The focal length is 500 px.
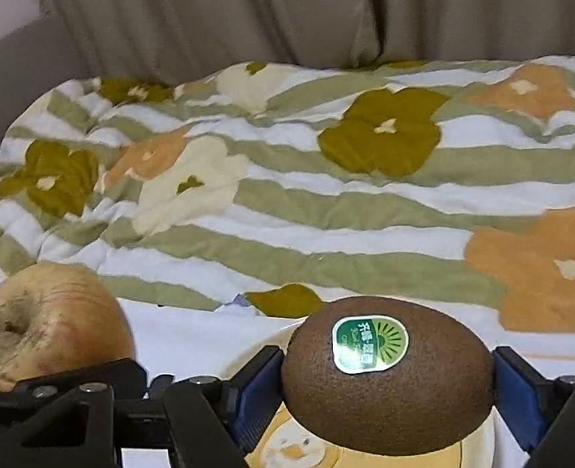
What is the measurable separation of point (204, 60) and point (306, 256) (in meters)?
0.960

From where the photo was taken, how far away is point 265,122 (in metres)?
1.111

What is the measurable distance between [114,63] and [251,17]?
578 mm

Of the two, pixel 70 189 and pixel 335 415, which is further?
pixel 70 189

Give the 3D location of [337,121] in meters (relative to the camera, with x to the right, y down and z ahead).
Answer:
(0.099, -0.232, 1.018)

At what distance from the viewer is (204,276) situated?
0.799m

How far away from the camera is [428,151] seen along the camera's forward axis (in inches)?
32.38

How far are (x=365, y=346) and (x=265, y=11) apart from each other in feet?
4.389

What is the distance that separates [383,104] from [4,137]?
3.400ft

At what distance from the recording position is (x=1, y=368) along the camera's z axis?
5.99 inches

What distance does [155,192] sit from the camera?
3.352ft

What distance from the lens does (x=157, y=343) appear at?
43.9 cm

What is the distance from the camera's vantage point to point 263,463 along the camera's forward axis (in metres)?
0.312

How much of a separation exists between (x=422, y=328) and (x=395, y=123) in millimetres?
844

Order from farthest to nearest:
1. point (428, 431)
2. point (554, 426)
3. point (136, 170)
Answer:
1. point (136, 170)
2. point (428, 431)
3. point (554, 426)

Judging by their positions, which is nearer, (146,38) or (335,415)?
(335,415)

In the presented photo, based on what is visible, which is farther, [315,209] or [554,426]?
[315,209]

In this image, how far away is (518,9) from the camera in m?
1.058

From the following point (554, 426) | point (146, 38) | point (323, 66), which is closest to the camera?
point (554, 426)

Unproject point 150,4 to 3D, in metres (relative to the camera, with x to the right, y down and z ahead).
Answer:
(-0.451, -0.703, 1.414)

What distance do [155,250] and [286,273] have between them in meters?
0.275

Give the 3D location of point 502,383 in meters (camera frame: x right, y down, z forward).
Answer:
(0.053, 0.038, 0.113)

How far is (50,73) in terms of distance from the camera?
1.458m
